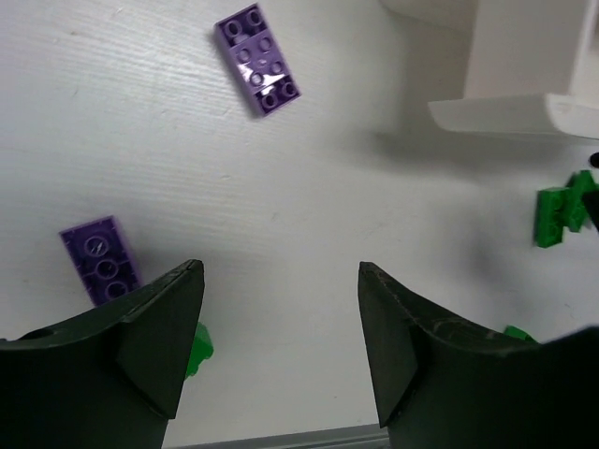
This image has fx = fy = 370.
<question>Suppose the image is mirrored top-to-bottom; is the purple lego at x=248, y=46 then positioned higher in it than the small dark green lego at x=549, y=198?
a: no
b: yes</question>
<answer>a</answer>
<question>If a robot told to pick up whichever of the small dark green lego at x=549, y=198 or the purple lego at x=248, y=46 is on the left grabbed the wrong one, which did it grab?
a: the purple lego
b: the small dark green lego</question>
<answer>b</answer>
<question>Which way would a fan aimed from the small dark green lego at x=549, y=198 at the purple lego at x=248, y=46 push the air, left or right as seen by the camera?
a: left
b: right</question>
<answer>a</answer>
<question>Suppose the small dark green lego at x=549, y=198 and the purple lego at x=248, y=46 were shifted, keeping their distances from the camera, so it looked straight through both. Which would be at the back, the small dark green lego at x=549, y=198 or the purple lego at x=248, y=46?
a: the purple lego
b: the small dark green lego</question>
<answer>b</answer>
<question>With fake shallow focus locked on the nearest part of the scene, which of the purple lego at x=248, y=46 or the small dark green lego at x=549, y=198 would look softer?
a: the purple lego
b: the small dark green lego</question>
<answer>b</answer>
